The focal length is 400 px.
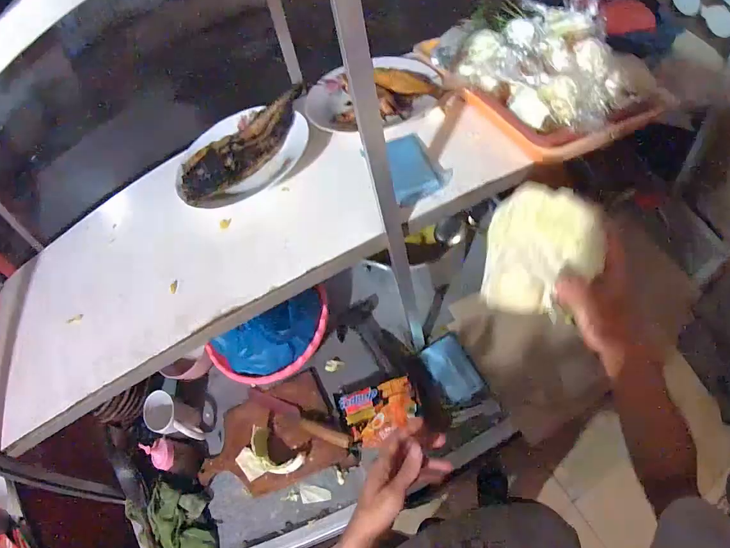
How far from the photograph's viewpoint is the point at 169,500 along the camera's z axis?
22.66 inches

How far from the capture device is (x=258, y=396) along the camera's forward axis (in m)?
0.701

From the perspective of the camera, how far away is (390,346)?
2.318ft

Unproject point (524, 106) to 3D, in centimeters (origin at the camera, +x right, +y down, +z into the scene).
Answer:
(18.6, -20.6, 41.9)

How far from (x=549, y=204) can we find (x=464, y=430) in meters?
0.432

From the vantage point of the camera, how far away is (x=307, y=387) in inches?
27.29

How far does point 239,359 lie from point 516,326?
487mm

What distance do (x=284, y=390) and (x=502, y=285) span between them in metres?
0.532

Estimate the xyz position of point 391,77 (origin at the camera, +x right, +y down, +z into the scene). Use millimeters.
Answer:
(28, -271, 499)

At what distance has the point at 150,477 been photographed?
23.22 inches

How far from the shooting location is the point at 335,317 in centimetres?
77.4

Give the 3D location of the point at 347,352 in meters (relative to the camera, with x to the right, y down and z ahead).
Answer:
(-0.035, 0.145, 0.723)

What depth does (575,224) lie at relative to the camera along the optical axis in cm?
29.0

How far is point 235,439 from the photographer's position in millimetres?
656

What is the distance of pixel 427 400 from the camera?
2.056ft
